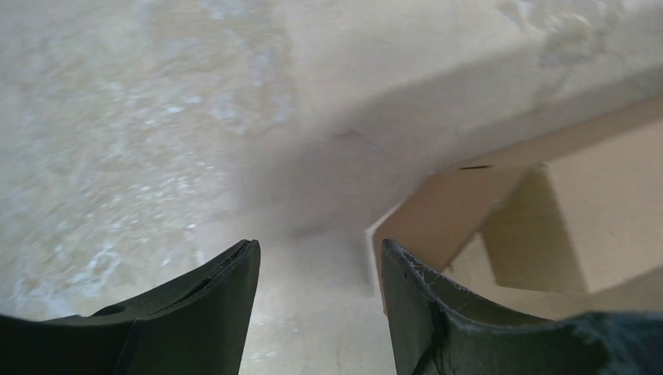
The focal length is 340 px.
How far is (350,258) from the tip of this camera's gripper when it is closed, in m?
0.06

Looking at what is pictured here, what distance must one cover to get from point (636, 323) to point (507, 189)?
0.330 feet

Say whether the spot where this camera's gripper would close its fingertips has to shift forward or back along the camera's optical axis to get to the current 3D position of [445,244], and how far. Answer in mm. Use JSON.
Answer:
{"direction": "back", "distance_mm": 18}

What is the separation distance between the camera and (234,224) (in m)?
0.19

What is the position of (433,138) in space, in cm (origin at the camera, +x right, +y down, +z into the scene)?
(5.9, -3.2, 20.5)

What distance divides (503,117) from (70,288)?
0.27m

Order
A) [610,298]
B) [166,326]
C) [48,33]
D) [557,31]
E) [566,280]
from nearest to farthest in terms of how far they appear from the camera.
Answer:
[166,326], [566,280], [48,33], [557,31], [610,298]

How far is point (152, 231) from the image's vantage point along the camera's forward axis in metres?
0.19

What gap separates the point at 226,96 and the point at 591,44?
0.753 feet

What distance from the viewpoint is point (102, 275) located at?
186 millimetres

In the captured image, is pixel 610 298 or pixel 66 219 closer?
pixel 66 219

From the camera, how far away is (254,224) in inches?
7.70

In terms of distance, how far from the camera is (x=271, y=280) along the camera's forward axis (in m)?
0.20

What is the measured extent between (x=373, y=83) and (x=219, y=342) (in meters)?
0.15

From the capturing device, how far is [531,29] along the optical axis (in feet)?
0.67

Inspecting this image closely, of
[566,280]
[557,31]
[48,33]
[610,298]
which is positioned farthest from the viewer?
[610,298]

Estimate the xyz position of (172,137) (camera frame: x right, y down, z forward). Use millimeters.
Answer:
(-89, -29, 182)

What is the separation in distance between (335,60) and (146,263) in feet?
0.52

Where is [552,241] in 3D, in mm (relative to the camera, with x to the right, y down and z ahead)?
(81, 19, 124)

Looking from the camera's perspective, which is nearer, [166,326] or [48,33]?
[166,326]

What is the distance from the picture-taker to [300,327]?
0.685 ft

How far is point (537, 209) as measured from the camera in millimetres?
126

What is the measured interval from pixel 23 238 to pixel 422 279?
0.21 m

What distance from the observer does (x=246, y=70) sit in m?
0.18

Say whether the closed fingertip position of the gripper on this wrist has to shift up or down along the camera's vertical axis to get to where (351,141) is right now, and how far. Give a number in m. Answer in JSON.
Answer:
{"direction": "up", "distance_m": 0.054}

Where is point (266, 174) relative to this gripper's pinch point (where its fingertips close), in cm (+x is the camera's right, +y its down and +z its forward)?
(-3.2, -3.4, 4.5)
